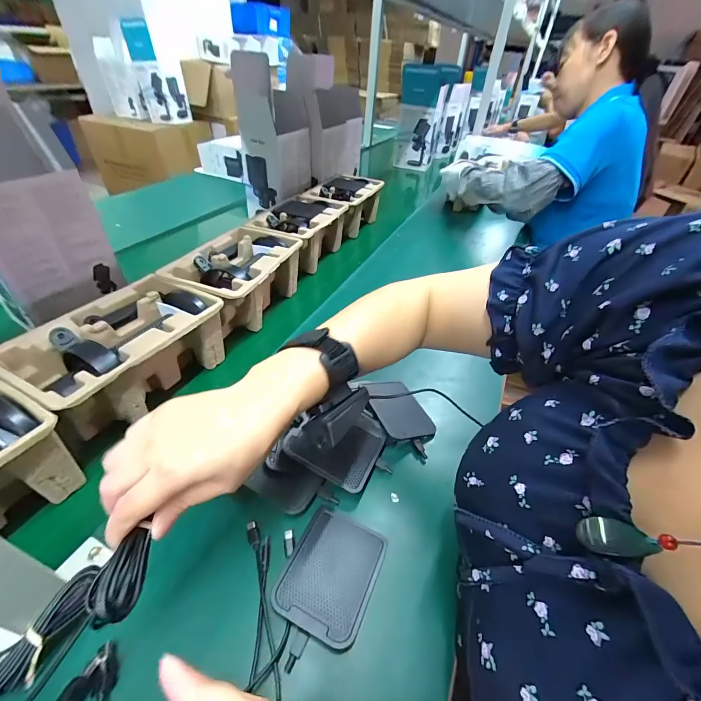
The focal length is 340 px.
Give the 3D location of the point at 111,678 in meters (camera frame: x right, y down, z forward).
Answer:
(-0.181, 0.247, 0.256)

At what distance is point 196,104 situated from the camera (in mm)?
1793

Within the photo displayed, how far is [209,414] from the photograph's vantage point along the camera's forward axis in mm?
246

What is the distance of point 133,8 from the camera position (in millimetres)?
1685

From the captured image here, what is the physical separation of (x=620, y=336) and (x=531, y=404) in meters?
0.07

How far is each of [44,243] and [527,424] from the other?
0.66 metres

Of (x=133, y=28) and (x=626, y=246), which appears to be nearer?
(x=626, y=246)

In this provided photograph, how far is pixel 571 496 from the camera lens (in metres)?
0.19

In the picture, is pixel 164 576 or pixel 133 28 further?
pixel 133 28

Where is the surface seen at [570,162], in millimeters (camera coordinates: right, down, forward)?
(500, -428, 771)

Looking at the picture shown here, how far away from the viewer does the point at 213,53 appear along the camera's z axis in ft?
7.01

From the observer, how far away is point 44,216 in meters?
0.49

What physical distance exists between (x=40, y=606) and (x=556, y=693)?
35.1cm

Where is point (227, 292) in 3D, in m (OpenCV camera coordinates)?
(-0.177, -0.084, 0.490)

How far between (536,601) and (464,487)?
7.7 centimetres

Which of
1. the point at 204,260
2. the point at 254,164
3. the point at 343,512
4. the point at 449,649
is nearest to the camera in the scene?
the point at 449,649

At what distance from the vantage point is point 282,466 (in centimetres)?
37.1

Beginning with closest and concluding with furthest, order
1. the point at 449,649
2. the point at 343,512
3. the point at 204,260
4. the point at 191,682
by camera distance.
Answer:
the point at 191,682 < the point at 449,649 < the point at 343,512 < the point at 204,260

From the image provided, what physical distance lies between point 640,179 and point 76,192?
1.14 m

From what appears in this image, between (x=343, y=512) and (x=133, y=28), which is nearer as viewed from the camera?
(x=343, y=512)

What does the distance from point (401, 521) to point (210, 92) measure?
222.7 cm

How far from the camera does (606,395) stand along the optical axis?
201 millimetres

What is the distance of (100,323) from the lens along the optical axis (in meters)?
0.43
